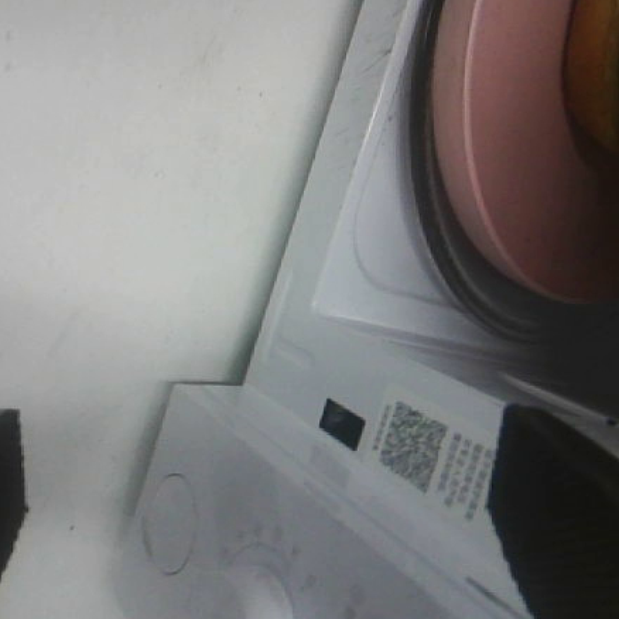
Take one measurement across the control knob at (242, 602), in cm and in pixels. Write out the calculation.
Real size ≈ 3.3 cm
Endpoints: (190, 602), (290, 602)
Size in pixels = 290 - 190 = 100 px
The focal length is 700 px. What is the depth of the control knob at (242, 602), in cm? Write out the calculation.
Distance = focal length · real size / size in pixels = 700 · 3.3 / 100 = 23.1 cm
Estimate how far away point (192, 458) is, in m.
0.273
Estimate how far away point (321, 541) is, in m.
0.209
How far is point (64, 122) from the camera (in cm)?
26.5
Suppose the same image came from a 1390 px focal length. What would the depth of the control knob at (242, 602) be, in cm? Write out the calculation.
Distance = focal length · real size / size in pixels = 1390 · 3.3 / 100 = 45.9 cm
